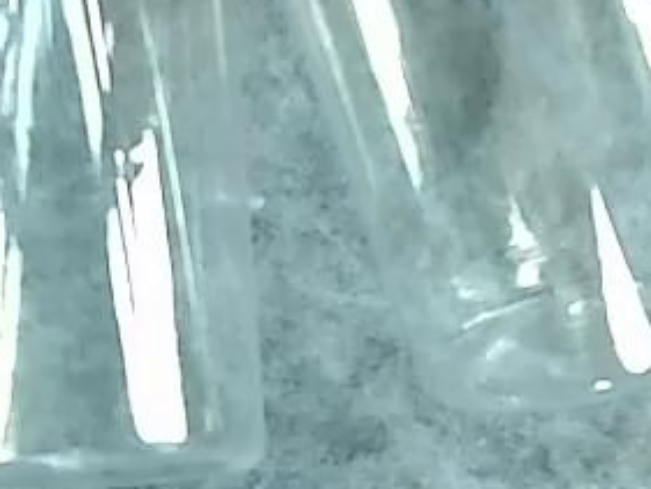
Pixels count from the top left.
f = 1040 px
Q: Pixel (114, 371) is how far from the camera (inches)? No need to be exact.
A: Looks like 5 in.
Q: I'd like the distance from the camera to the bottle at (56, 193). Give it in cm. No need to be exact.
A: About 13 cm from the camera.
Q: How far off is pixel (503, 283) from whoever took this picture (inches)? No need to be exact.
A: I'd estimate 6 in.
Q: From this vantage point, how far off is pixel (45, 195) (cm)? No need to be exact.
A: Approximately 13 cm.
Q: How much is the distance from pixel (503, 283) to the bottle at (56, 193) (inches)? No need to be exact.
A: Close to 2 in.
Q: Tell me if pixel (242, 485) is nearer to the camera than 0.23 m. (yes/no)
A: yes
